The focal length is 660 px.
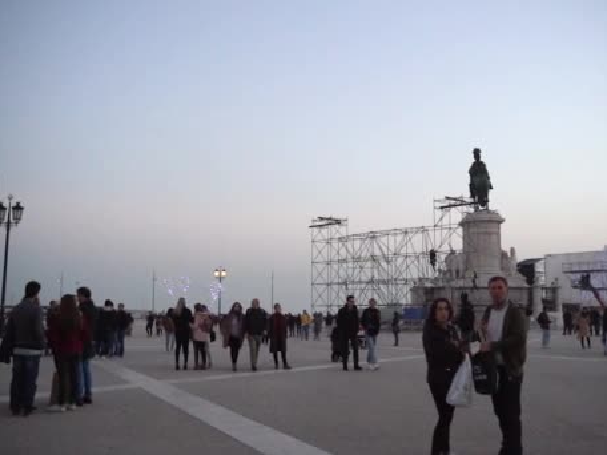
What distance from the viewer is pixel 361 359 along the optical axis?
1783 cm

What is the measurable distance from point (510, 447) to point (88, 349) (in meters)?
6.08

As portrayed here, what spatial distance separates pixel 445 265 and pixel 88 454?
3860 cm

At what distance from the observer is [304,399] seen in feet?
31.5

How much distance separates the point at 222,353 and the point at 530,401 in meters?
13.6

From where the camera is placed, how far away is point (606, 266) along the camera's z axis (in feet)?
211

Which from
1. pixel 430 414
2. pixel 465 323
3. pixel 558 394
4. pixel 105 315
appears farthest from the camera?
pixel 105 315

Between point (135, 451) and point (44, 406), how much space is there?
354 centimetres

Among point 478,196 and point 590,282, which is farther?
point 590,282

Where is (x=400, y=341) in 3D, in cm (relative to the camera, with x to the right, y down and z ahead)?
(417, 491, 2819)

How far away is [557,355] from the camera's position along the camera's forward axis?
1847cm

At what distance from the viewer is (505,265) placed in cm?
3836

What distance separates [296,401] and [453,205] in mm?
37990

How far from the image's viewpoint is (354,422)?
7.62 meters

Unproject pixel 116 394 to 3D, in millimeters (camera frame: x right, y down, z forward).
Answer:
(-2851, 2554, 10228)

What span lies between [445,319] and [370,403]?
12.6ft

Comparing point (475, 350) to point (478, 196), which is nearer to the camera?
point (475, 350)

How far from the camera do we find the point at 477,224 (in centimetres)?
3619

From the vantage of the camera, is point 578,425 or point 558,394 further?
point 558,394

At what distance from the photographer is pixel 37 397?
9948mm

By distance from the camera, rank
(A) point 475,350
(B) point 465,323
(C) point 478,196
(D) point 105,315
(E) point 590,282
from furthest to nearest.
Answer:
(E) point 590,282 > (C) point 478,196 > (D) point 105,315 > (B) point 465,323 > (A) point 475,350

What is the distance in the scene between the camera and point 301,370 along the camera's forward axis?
1466cm

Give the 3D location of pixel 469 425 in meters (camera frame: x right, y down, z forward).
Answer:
(1.90, 2.27, 7.47)
